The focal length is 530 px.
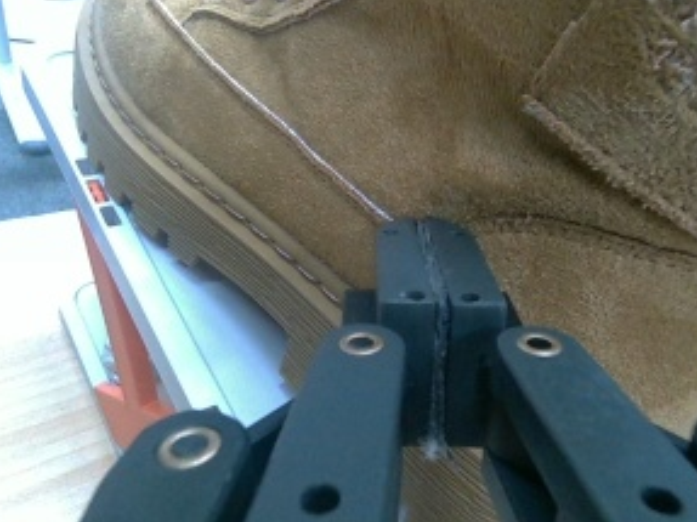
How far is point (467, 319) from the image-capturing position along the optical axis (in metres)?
0.084

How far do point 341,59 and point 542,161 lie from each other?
58 millimetres

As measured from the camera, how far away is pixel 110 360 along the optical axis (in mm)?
319

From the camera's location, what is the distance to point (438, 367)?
8.9 cm

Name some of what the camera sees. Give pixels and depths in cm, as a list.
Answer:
- suede (503,127): 11.9 cm

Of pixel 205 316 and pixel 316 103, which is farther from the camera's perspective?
pixel 205 316

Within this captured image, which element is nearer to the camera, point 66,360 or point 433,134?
point 433,134

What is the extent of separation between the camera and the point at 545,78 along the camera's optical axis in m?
0.109

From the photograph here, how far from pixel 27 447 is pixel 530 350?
0.299 meters

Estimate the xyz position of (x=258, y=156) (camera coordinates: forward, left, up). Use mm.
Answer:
(152, 25, 30)

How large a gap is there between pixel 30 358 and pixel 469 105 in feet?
1.001

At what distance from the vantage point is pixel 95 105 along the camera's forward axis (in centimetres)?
17.4

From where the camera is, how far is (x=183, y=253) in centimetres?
16.8

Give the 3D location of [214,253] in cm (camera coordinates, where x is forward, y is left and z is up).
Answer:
(16.1, 3.9, 0.2)

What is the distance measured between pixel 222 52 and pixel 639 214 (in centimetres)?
11.9

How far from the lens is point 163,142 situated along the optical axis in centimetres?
16.6

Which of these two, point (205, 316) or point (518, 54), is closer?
point (518, 54)

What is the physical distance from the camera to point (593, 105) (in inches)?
4.16
